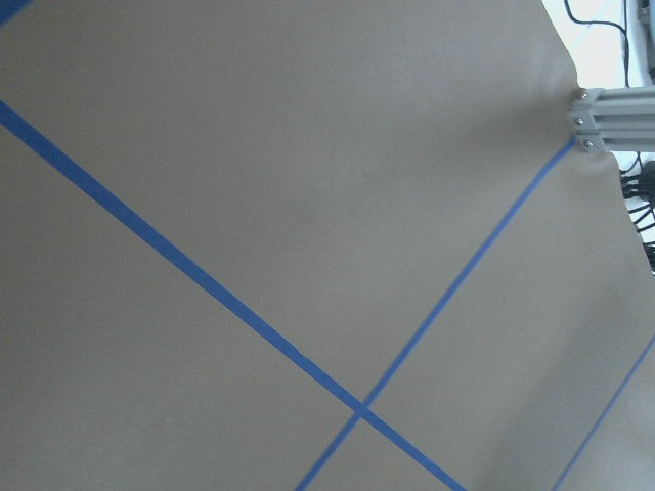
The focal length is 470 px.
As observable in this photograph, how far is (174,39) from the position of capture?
30.0cm

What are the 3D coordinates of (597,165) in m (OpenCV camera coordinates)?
(0.310, -0.095, 0.545)

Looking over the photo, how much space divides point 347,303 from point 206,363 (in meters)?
0.127

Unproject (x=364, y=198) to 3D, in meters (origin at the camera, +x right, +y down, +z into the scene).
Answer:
(0.031, -0.040, 0.396)

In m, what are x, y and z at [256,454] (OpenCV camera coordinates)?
(-0.059, 0.172, 0.394)

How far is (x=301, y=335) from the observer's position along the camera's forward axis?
392 mm

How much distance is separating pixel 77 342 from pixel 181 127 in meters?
0.155

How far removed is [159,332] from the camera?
1.091 feet

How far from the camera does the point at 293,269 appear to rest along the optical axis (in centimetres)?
37.6

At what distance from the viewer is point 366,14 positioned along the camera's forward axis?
1.192 feet

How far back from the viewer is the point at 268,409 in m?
0.390

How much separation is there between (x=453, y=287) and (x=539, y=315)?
0.150 m

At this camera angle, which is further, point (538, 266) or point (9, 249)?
point (538, 266)

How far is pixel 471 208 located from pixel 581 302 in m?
0.241

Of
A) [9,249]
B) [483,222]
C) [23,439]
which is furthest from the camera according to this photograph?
[483,222]

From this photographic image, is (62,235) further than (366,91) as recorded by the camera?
No

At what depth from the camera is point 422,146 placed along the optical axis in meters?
0.415

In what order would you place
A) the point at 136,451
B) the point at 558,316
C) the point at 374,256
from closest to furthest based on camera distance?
the point at 136,451 → the point at 374,256 → the point at 558,316

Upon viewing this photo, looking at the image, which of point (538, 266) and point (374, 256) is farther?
point (538, 266)

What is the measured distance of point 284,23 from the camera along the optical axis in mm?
333

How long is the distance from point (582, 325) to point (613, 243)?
0.110 meters

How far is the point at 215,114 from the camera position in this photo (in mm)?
322

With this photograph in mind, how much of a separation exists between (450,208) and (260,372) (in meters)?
0.228
